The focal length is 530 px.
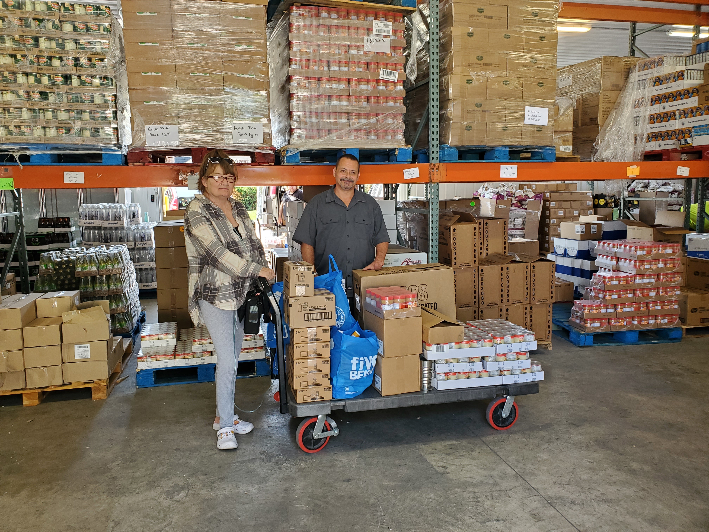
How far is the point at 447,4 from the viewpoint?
16.5 ft

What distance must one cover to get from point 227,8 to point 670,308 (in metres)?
5.84

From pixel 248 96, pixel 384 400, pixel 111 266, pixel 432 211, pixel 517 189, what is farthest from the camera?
pixel 517 189

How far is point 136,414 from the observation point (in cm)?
447

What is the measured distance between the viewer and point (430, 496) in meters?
3.21

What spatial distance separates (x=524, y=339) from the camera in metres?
4.07

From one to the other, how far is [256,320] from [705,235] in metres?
6.63

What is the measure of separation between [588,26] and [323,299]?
1276 cm

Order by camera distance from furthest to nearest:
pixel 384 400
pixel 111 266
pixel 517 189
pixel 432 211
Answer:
pixel 517 189, pixel 111 266, pixel 432 211, pixel 384 400

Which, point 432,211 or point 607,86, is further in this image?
point 607,86

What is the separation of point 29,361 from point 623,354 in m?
5.96

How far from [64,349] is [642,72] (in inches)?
284

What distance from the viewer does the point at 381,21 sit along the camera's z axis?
4.75 metres

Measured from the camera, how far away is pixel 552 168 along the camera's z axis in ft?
18.6

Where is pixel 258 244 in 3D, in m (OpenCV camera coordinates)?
(-0.72, -0.16, 3.99)

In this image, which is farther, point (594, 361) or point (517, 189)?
point (517, 189)

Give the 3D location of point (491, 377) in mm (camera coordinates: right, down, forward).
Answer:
(1033, 839, 4008)

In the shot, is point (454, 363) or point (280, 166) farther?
point (280, 166)

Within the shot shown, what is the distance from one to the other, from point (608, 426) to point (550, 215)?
817cm

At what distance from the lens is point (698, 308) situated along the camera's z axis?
6.61 m

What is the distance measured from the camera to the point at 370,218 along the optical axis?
4.77 m

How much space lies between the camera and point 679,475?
3418mm

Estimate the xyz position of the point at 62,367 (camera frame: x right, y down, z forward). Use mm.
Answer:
(-2555, 886, 4648)
